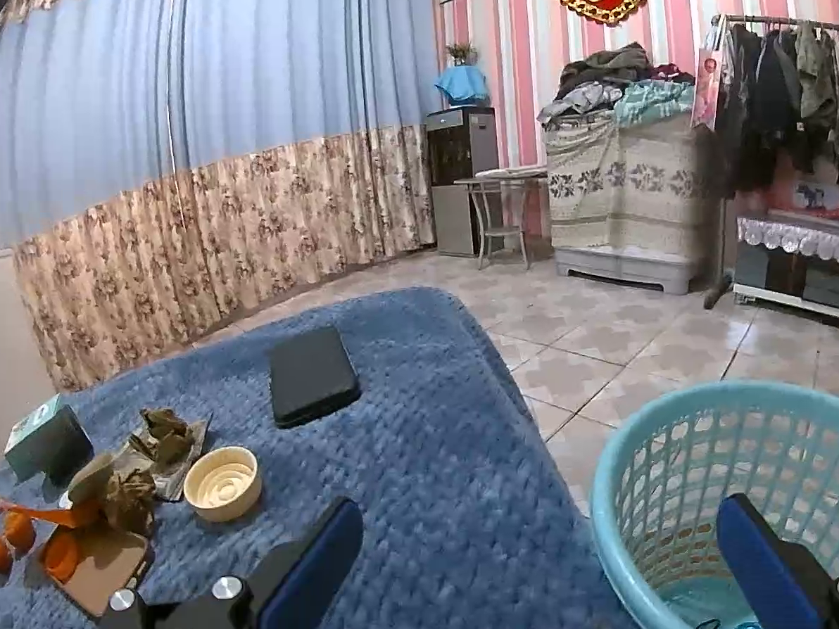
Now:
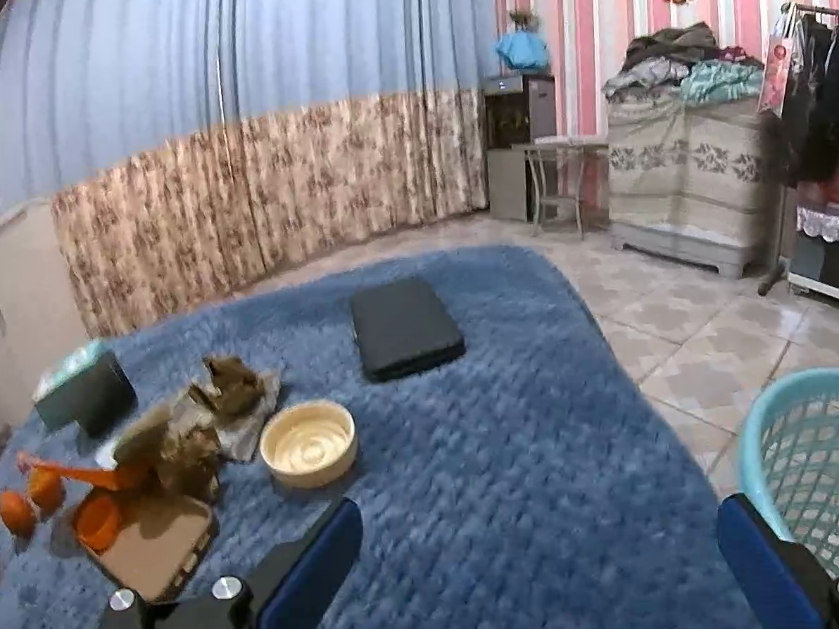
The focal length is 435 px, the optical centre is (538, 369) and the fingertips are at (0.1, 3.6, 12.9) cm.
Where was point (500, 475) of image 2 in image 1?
[370, 505]
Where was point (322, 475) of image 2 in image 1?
[231, 511]
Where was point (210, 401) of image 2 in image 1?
[148, 449]
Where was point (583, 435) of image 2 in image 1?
[450, 466]
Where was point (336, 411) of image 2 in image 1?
[244, 454]
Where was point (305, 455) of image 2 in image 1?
[221, 494]
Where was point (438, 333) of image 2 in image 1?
[336, 379]
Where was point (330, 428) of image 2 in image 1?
[240, 469]
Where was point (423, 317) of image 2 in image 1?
[326, 365]
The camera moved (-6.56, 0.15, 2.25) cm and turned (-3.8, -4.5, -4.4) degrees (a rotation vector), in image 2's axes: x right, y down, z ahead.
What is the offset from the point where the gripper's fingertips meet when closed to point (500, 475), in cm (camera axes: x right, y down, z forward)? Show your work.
In image 1: (370, 505)
Lens distortion: too large to triangulate
Estimated depth ≈ 22.5 cm
Right of the camera = (x − centre x) × depth ÷ focal length = (500 − 538) × 22.5 ÷ 435 = -2.0 cm
Down from the camera = (y − centre y) × depth ÷ focal length = (475 − 369) × 22.5 ÷ 435 = 5.5 cm
From the fingertips = (right, down, depth) − fingertips = (-2.0, 5.5, 22.5) − (0.1, 3.6, 12.9) = (-2.1, 1.9, 9.6) cm
Between the fingers? no
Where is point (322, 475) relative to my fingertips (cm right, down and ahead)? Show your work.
In image 1: (231, 511)
Lens distortion: too large to triangulate
Estimated depth ≈ 21.2 cm
Right of the camera ≈ -11.9 cm
Down from the camera ≈ 5.8 cm
From the fingertips = (right, down, depth) − fingertips = (-11.9, 5.8, 21.2) − (0.1, 3.6, 12.9) = (-12.0, 2.2, 8.3) cm
Between the fingers? no
